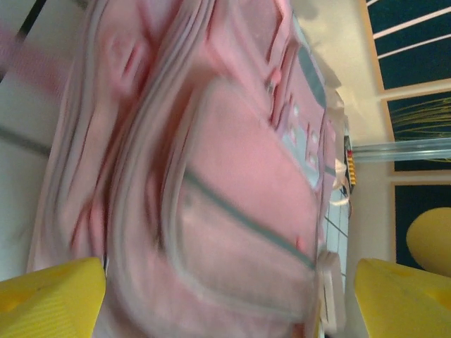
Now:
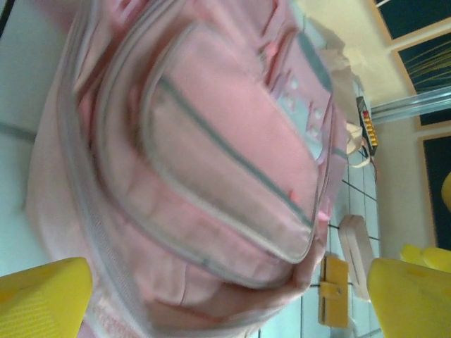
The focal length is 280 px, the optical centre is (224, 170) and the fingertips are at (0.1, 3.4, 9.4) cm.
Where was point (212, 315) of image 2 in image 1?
out of view
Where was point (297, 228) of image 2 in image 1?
[305, 278]
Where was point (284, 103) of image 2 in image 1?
[288, 137]
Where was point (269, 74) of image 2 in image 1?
[273, 108]
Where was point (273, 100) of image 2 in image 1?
[281, 141]
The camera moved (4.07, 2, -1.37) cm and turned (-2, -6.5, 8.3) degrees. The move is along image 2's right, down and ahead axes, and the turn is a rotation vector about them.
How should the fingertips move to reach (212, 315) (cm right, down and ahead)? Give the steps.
Match in image 1: out of view, so can't triangulate
Depth by eye ≈ 20.3 cm
Right of the camera = (x - centre x) * depth / focal length = (212 - 224) * 20.3 / 280 = -0.9 cm
Down from the camera = (y - centre y) * depth / focal length = (315 - 170) * 20.3 / 280 = 10.5 cm
Offset = (right, down, depth) - fingertips = (-0.9, 10.5, 20.3) - (0.1, 3.4, 9.4) = (-1.0, 7.1, 10.9) cm
Would closing now pinch that exact spot? no
